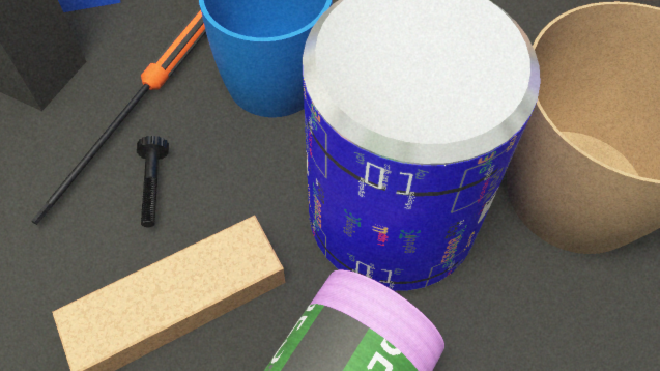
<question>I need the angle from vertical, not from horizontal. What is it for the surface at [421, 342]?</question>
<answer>45°</answer>
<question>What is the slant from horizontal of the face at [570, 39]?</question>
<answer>87°</answer>
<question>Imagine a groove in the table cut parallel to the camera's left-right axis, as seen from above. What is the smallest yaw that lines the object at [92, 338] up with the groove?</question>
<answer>29°</answer>
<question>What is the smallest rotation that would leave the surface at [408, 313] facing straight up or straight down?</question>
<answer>21°</answer>
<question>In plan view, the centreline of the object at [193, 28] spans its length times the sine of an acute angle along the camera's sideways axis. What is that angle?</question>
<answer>26°</answer>
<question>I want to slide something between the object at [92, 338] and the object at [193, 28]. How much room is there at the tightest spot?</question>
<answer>1.8 in</answer>
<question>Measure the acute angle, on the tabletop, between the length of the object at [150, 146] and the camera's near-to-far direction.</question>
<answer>6°</answer>
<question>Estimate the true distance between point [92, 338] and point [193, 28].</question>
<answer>6.3 in</answer>
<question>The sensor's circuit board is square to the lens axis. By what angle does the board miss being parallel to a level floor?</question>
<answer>29°</answer>
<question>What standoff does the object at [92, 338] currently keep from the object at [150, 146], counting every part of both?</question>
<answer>0.8 in</answer>
